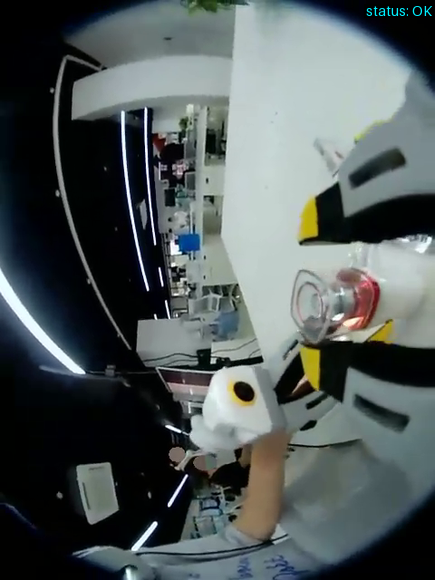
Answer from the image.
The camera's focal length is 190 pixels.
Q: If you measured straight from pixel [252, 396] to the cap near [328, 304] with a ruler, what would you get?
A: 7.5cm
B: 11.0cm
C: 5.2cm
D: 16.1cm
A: B
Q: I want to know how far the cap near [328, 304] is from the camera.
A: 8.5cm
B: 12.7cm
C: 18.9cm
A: A
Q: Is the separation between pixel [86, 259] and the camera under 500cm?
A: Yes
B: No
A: A
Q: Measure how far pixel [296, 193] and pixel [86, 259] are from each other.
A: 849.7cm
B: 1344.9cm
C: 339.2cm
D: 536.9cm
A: C
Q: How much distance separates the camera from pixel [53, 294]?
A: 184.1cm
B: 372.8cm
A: A
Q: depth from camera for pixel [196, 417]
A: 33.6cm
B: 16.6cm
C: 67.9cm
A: B
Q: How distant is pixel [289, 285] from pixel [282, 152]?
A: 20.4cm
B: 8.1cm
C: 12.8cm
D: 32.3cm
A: D
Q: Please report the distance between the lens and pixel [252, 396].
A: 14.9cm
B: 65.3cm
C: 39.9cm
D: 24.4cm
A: A
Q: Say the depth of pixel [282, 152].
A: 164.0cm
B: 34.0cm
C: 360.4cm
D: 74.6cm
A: B
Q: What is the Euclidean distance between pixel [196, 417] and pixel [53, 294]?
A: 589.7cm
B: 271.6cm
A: B
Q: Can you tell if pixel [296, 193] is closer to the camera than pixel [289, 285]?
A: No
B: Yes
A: B
